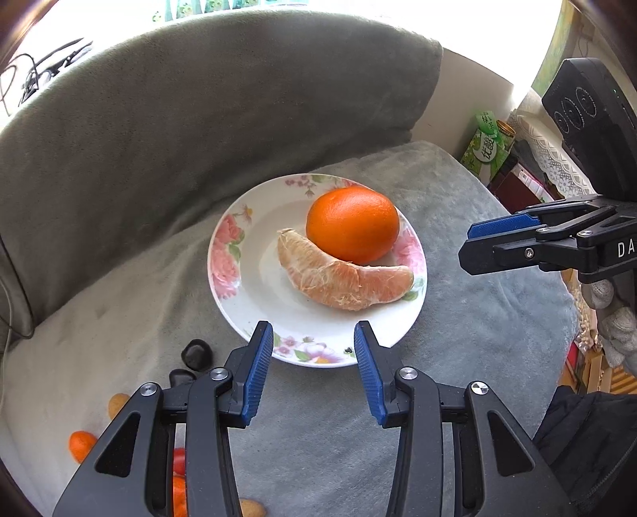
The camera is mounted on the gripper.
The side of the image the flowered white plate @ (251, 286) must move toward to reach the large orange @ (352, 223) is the right.
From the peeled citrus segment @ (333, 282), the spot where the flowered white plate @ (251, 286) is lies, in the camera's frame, 2.5 inches left, 0.2 inches down and 0.5 inches forward.
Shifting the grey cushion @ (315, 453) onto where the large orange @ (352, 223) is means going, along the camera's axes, 1.1 inches right, 6.6 inches up and 1.3 inches forward.
